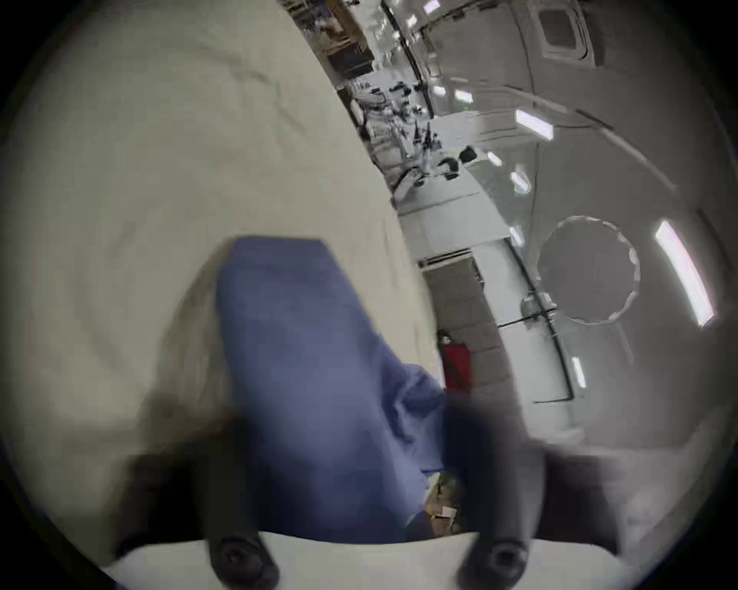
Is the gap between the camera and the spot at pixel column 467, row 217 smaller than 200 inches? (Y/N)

Y

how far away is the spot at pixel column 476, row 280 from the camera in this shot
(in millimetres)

1230 millimetres or so.

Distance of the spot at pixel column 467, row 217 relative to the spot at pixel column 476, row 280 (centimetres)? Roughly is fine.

That's roughly 219 centimetres.

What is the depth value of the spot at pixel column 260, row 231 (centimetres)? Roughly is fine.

Roughly 12 centimetres.

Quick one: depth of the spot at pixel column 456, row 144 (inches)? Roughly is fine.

Looks like 180 inches.

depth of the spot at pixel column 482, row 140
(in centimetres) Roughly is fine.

It's about 438 centimetres away.

